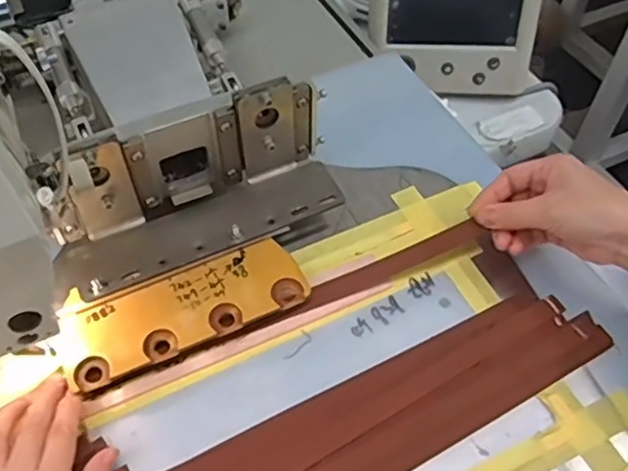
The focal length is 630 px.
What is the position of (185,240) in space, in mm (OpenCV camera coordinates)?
(-100, 4, 489)

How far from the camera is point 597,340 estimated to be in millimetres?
477

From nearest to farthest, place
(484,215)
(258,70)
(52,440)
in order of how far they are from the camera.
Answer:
(52,440), (484,215), (258,70)

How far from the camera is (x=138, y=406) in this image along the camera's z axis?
0.45 m

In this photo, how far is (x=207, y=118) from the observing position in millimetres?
474

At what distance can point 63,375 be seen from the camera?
440 mm

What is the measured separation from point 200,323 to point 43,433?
125mm

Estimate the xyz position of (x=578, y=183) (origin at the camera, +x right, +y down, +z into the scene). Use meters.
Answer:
(0.191, -0.038, 0.467)

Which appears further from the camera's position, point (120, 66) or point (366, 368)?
point (120, 66)

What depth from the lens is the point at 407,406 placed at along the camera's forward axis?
17.70 inches

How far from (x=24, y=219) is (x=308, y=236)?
286 millimetres

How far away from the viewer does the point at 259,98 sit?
18.30 inches

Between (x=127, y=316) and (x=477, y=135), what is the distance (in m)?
0.51

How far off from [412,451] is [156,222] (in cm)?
26.0

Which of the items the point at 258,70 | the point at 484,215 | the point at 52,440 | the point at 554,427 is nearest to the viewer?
the point at 52,440

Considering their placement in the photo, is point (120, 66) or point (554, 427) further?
point (120, 66)

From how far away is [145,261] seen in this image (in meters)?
0.48

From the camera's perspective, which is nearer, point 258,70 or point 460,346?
point 460,346

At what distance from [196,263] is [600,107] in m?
1.37

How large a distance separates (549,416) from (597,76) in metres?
1.70

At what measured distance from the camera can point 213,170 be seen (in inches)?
20.40

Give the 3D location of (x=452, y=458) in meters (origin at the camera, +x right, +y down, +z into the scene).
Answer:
(0.093, 0.151, 0.433)

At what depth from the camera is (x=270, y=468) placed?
42.0 cm
